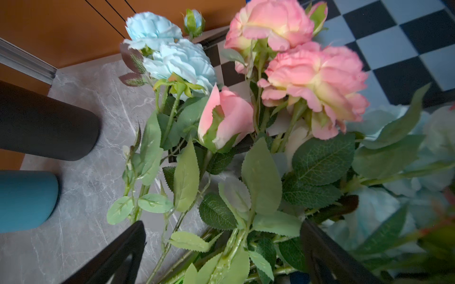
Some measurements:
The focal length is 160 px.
how much do we shift the wrist sideways to center the fingers on the black vase at column 49, row 122
Roughly is fine. 27 cm left.
How far does the arm still need to advance before the fingertips are even with the black vase at column 49, row 122? Roughly is fine. 16 cm.
